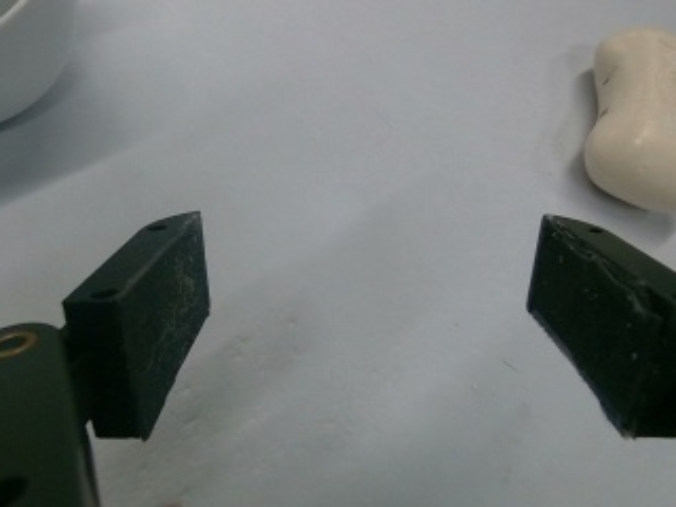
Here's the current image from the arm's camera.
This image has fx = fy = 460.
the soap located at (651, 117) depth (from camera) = 17.8 cm.
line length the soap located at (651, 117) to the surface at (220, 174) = 16.7 cm.
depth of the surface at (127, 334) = 7.3 cm.
